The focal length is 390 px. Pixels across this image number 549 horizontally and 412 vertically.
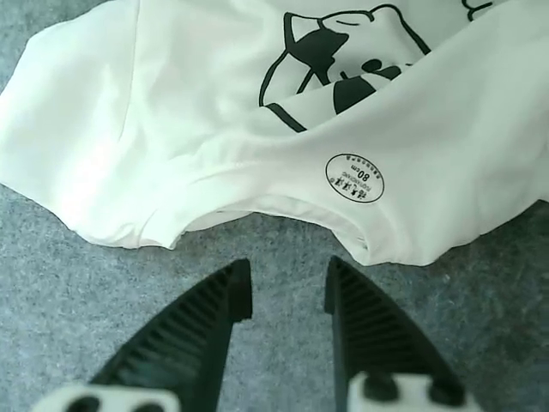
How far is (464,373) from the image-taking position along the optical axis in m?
0.261

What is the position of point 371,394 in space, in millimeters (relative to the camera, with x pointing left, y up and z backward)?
(-21, -37, -77)

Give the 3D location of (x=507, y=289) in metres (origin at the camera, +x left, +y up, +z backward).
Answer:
(-0.146, -0.053, -0.238)

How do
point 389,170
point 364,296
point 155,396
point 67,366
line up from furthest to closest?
point 67,366 → point 389,170 → point 364,296 → point 155,396

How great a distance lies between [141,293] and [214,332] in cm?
16.1

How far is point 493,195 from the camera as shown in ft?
0.655

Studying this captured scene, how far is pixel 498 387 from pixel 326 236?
16.8cm

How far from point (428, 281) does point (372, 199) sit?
0.080m

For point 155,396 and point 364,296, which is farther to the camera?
point 364,296

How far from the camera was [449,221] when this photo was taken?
197 millimetres

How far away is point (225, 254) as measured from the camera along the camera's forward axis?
0.762 ft

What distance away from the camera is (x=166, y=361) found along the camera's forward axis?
0.288 ft

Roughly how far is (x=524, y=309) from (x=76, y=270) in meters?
0.278

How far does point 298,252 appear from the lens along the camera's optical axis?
0.229 metres

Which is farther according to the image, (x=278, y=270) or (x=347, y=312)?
(x=278, y=270)

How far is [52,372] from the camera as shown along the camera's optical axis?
269 mm

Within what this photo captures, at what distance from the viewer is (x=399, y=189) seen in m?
0.194

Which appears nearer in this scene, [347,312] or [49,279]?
[347,312]

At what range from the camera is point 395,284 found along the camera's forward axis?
0.780 feet

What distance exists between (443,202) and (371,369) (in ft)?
0.442

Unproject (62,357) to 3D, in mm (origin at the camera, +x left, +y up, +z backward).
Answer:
(137, -104, -263)

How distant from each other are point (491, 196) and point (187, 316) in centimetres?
17.0

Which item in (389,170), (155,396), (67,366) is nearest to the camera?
(155,396)
